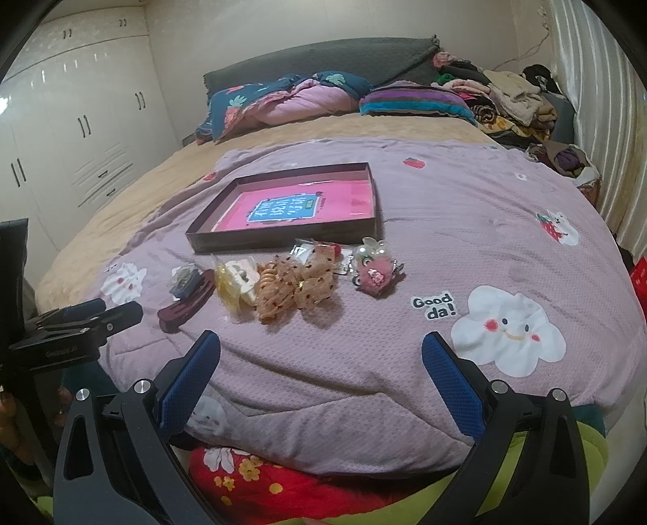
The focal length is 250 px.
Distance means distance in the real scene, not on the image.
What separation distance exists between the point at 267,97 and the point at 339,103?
1.350ft

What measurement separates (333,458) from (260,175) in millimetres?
536

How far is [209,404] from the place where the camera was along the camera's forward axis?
229 millimetres

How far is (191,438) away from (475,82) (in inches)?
83.31

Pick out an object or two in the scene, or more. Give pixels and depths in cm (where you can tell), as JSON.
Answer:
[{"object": "maroon hair clip", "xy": [184, 309], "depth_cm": 28.5}, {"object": "shallow brown box", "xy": [283, 240], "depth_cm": 34.8}, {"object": "dotted bow", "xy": [299, 283]}, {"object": "pink charm", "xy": [376, 277], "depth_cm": 25.7}]

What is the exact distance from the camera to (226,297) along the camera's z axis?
280 millimetres

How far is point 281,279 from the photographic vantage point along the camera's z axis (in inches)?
10.83

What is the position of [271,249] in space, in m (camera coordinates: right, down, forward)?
(-0.074, -0.024, 0.359)

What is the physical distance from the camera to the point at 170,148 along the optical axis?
7.567 ft

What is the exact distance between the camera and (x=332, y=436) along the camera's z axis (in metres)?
0.196

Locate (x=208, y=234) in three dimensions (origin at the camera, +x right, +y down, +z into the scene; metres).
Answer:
(-0.175, -0.048, 0.358)

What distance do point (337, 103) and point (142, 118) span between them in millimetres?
2196

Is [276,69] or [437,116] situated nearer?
[437,116]

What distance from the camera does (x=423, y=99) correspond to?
3.243 ft

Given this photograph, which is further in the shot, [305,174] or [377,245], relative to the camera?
[305,174]

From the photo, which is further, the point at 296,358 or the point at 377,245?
the point at 377,245

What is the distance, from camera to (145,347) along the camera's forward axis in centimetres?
26.1

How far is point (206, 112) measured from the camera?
2.124 meters
